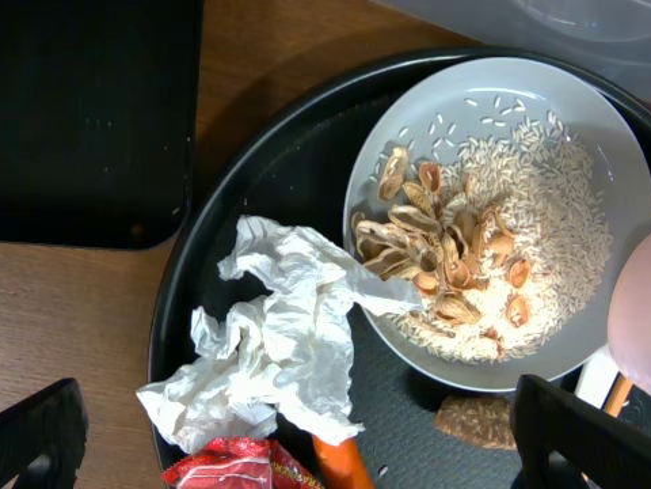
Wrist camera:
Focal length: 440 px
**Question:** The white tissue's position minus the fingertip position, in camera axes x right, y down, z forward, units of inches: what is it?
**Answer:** (-0.5, 1.0, 4.7)

